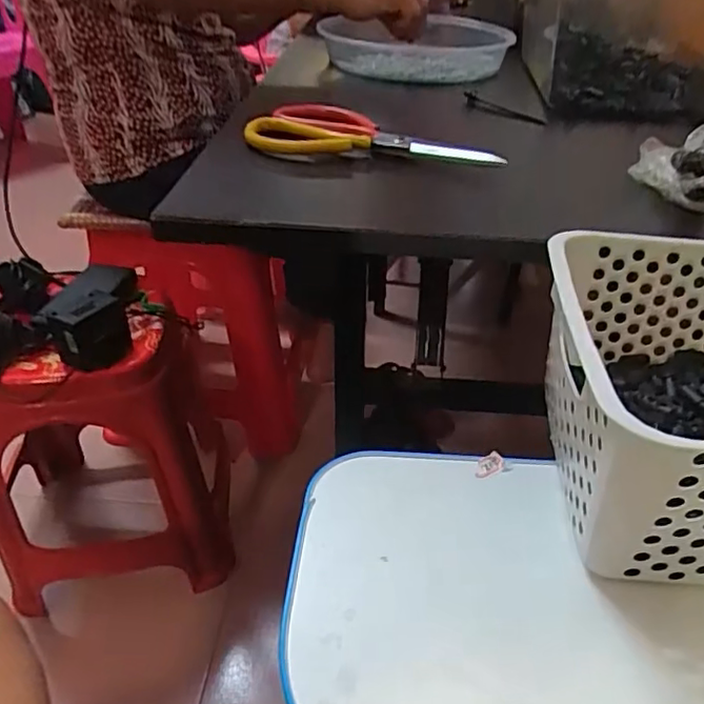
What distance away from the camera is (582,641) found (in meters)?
0.278

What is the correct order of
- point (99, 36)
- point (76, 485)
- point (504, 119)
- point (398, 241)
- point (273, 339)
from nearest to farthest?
point (398, 241), point (504, 119), point (99, 36), point (76, 485), point (273, 339)

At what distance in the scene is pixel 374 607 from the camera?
0.971ft

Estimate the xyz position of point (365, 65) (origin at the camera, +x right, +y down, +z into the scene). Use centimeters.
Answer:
(1.9, -32.8, 74.1)

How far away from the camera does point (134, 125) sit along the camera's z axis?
0.931m

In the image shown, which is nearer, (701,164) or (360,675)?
(360,675)

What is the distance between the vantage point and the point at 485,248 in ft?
1.330

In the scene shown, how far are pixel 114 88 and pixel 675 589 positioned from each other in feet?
3.107

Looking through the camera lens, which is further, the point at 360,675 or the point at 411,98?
the point at 411,98

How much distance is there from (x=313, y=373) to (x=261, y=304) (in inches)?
7.29

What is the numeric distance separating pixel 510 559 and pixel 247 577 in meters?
0.899

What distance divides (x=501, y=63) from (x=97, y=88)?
0.567m

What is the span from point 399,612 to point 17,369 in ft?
2.185

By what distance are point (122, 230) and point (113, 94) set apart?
0.692 ft

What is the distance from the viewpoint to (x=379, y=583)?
0.308 m

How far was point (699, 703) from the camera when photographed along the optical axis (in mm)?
254

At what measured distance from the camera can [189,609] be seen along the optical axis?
3.548 ft

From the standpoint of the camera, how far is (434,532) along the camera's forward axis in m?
0.332

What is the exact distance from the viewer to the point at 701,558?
28.0cm

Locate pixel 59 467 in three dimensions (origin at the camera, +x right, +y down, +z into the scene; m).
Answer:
(-0.550, 0.226, 1.197)

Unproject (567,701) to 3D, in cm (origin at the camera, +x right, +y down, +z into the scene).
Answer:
(9.7, 15.7, 25.7)

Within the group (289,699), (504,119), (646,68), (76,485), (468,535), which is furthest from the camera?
(76,485)

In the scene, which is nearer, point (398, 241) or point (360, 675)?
point (360, 675)
